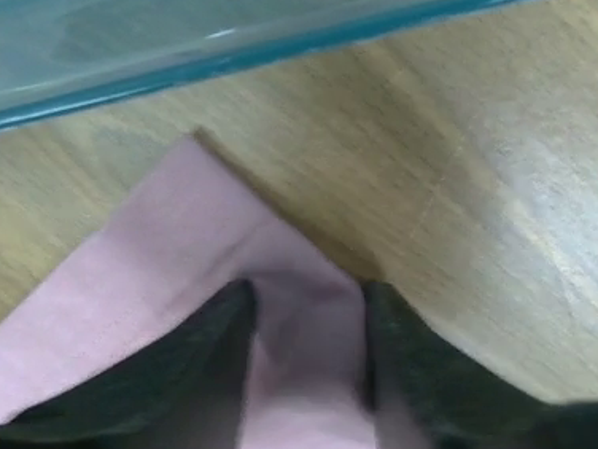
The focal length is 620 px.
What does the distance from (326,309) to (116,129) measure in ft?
0.21

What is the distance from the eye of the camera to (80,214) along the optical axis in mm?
151

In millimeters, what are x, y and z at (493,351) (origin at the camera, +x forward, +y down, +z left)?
(152, 31, -48)

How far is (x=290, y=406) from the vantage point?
0.519 ft

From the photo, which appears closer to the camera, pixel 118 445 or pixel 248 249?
pixel 118 445

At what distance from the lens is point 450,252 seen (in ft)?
0.48

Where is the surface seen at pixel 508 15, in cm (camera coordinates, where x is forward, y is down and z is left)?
(12.9, -4.4, -4.4)

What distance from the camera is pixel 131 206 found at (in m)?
0.15

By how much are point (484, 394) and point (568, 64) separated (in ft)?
0.28

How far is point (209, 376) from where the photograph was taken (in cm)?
10.2

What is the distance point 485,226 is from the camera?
14.3 cm

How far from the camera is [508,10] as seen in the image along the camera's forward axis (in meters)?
0.13

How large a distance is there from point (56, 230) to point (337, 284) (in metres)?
0.07

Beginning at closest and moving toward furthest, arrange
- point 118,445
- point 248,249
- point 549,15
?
point 118,445 < point 549,15 < point 248,249

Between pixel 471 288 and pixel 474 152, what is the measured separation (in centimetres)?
3.3

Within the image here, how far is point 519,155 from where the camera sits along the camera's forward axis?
0.14 metres

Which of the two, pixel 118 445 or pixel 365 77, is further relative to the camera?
pixel 365 77

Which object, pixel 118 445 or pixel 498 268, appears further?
pixel 498 268

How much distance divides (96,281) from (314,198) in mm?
58

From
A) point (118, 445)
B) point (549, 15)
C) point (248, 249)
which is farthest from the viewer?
point (248, 249)

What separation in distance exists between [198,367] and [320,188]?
0.200ft

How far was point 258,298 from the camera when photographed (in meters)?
0.15

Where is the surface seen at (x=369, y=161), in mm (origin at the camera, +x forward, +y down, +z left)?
(141, -14, -16)
